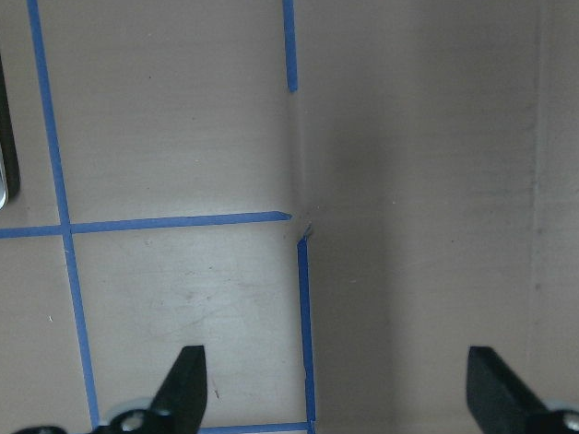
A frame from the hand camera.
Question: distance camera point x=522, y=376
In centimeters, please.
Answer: 47.2 cm

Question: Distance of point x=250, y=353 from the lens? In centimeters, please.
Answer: 45.7 cm

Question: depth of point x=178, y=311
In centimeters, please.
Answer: 44.8 cm

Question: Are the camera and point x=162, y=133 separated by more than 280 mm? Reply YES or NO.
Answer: YES

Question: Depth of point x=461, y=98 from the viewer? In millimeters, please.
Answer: 407 mm

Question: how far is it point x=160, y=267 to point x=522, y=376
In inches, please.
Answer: 16.1 in

